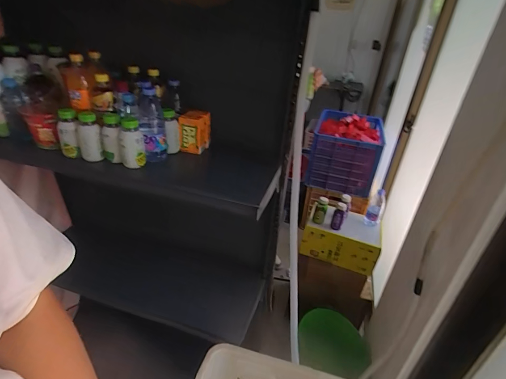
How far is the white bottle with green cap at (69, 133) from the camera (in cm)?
81.3
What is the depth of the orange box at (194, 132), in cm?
93.5
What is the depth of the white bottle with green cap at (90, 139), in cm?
81.2
